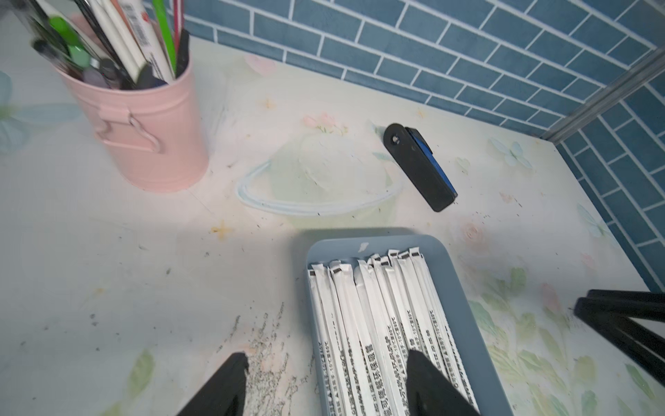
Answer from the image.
How far into the scene is the point at (182, 230), counting from the camera in centimeters? -> 24.7 centimeters
At what distance from the camera does the point at (449, 155) appear in centimeters? -> 47.0 centimeters
what's the real distance the point at (449, 155) to the point at (121, 149)
Measure in centimeters. -> 50.9 centimeters
Let me know whether the point at (374, 69) is farther from the camera than 70 centimeters. -> no
